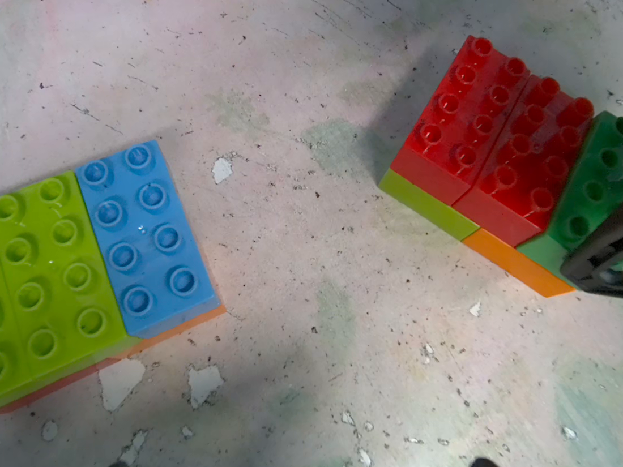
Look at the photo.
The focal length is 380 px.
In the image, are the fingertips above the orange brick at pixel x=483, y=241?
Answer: No
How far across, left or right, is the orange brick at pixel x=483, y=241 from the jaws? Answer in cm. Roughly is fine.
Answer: Right: 8 cm
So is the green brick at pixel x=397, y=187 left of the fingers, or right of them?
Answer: Right
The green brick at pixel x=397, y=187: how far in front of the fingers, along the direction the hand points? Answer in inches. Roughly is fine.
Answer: 4 in
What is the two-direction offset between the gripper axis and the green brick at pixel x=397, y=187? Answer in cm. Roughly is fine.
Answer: Right: 5 cm / up: 3 cm
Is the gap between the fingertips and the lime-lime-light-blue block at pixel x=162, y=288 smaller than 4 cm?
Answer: No
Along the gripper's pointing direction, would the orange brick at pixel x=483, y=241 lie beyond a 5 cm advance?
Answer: Yes
